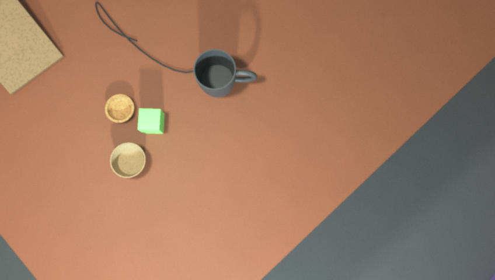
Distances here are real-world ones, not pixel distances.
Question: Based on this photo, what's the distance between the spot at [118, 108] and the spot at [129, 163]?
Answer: 10cm

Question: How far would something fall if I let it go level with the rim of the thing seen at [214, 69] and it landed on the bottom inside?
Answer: 6cm

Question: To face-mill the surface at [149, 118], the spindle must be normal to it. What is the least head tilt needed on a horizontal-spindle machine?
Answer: 90 degrees

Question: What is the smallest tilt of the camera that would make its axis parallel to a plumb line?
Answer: 9 degrees

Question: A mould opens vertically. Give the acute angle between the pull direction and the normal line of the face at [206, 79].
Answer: 0 degrees

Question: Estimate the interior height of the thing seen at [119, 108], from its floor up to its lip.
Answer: 1cm

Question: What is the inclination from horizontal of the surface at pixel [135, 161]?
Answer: 0 degrees

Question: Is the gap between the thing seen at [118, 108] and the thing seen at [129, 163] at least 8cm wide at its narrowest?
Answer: No

